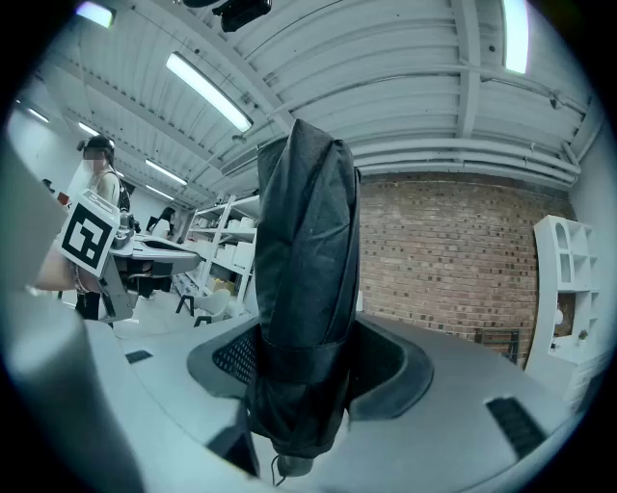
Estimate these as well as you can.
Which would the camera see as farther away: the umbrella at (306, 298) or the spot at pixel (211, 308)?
I think the spot at pixel (211, 308).
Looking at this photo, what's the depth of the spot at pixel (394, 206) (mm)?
Somewhere near 1386 mm.
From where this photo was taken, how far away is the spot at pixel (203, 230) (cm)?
The camera is 223.0 cm from the spot at pixel (203, 230).
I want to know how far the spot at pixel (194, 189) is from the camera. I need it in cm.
It's about 364.1 cm away.
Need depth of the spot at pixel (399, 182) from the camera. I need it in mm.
Approximately 1423 mm.
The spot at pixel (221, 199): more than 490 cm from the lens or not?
no
